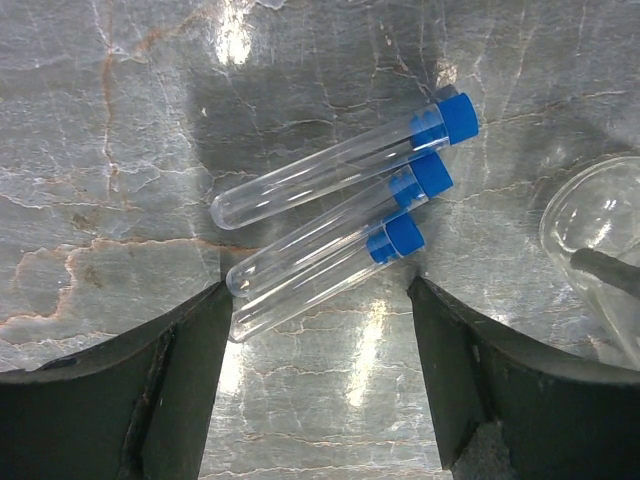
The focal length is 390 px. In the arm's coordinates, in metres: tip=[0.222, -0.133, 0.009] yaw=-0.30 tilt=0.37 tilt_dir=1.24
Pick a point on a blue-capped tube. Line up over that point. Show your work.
Blue-capped tube: pixel (447, 122)
Spot straight below the gripper: (321, 287)
Gap right in the picture ≈ 0.037 m
Gap up in the picture ≈ 0.065 m
Picture right, in the arm's axes = (cos(yaw), sin(yaw)) = (cos(-0.30), sin(-0.30)) = (0.955, -0.296)
Picture up, in the arm's axes = (-sin(yaw), cos(yaw)) = (0.296, 0.955)
Move = gap right × picture right + gap up × picture up = 0.037 × (0.955, -0.296) + 0.065 × (0.296, 0.955) = (0.055, 0.051) m
New position = tip + move = (0.222, -0.133) + (0.055, 0.051) = (0.277, -0.082) m
Length of the move = √(0.055² + 0.051²) = 0.075 m
Already lined up (within 0.02 m)? 0.075 ≥ 0.02, so no
